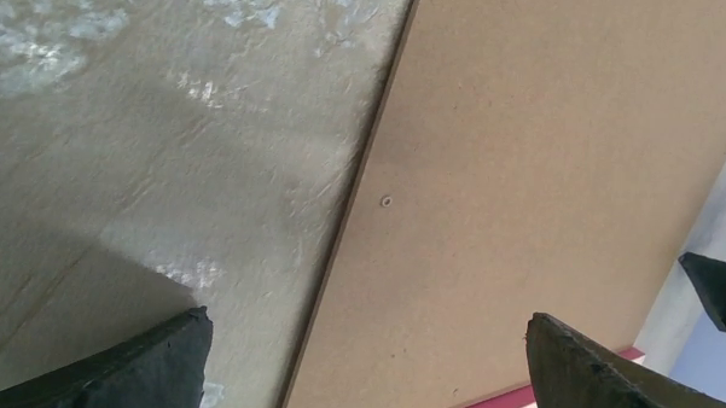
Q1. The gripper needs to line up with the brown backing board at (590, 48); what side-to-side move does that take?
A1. 9.3 centimetres right

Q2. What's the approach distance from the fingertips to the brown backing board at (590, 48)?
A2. 13.1 centimetres

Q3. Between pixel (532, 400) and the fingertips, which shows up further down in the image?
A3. pixel (532, 400)

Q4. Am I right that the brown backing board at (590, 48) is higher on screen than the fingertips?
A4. yes

